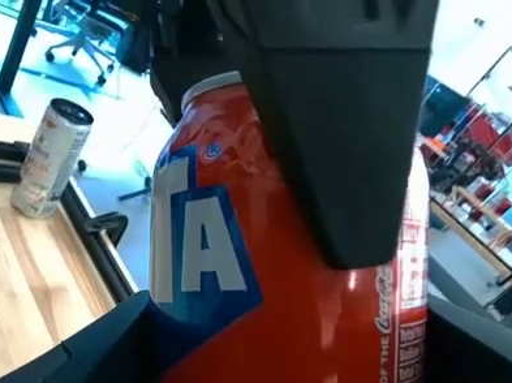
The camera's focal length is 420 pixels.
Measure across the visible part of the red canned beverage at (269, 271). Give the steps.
Physical size ≈ 5.4 cm
Edge pixels: (152, 269), (426, 275)
Apparent size = √((426 - 152)² + (275 - 269)²) = 274 px
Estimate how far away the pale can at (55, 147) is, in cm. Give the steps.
Physical size ≈ 16.2 cm
Edge pixels: (26, 215), (75, 104)
Apparent size = √((75 - 26)² + (215 - 104)²) = 121 px
Distance from the camera = focal length · physical size / apparent size = 420 · 16.2 / 121 = 56.2 cm
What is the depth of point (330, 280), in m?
0.072
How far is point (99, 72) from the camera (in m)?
3.338
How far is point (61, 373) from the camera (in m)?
0.064
